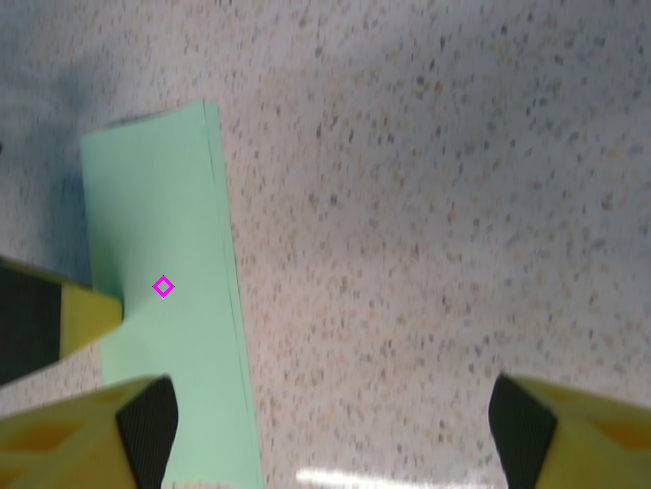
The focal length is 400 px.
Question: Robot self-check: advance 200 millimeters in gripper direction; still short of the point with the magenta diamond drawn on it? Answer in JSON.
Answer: {"answer": false}

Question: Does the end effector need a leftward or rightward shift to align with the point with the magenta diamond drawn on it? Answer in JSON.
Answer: {"answer": "left"}

